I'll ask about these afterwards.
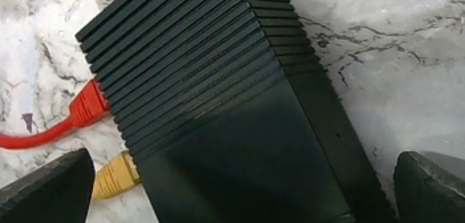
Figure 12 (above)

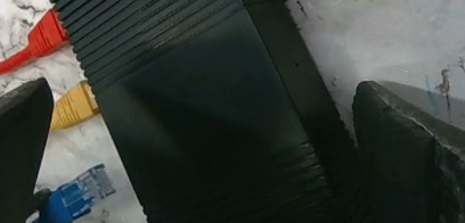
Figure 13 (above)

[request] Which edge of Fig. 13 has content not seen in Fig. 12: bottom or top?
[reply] Bottom
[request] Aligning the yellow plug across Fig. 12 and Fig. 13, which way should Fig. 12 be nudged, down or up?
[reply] Up
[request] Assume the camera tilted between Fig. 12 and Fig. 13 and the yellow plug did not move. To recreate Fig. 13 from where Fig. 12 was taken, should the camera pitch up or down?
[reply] Down
